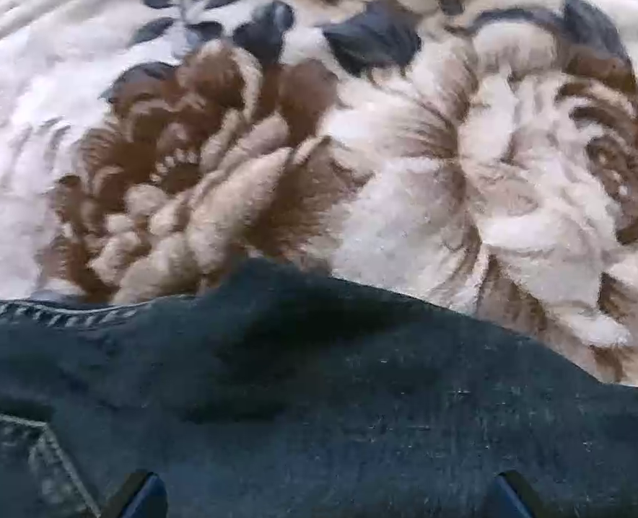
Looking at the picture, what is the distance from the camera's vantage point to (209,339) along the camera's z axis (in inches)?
6.20

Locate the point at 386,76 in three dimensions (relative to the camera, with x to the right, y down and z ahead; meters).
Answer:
(0.031, -0.088, 0.196)

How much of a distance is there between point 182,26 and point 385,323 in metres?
0.20

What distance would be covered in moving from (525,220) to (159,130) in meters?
0.17

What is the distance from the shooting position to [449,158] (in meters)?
0.18

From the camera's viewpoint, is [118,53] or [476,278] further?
[118,53]

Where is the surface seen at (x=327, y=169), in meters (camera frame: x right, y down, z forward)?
(0.003, -0.037, 0.180)

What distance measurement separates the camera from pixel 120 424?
15.2 centimetres

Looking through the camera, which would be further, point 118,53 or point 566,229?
point 118,53

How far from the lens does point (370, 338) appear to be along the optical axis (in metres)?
0.15

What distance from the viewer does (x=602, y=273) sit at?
6.28 inches

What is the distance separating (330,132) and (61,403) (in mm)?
162

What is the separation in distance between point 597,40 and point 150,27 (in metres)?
0.24

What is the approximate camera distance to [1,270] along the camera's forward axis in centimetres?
19.0

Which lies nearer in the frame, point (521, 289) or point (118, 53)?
point (521, 289)

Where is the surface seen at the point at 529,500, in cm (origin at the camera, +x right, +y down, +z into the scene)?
(4.9, 5.3, 8.2)

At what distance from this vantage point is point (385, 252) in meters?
0.17

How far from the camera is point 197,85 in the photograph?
0.20 m

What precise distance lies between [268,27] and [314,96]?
0.06m

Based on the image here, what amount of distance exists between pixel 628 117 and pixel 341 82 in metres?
0.14

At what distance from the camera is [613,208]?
0.536 feet
